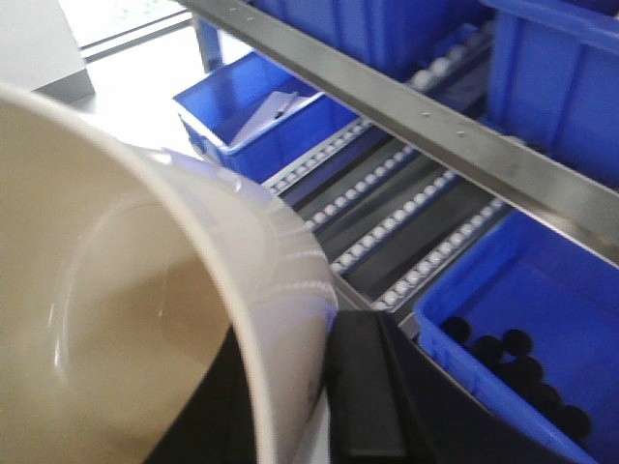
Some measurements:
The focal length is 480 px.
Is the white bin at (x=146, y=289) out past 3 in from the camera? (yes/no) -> Yes.
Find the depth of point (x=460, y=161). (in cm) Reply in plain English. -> Point (x=460, y=161) has a depth from the camera of 56.5 cm.
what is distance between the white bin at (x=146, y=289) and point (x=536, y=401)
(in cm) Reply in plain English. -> Measured point to point, the white bin at (x=146, y=289) and point (x=536, y=401) are 104.3 cm apart.
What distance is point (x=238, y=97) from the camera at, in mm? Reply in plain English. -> The distance between the lens and point (x=238, y=97) is 1935 mm.
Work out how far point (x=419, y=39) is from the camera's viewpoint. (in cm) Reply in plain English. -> Point (x=419, y=39) is at a depth of 68.7 cm.
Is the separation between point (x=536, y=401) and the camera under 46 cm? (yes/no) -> No.
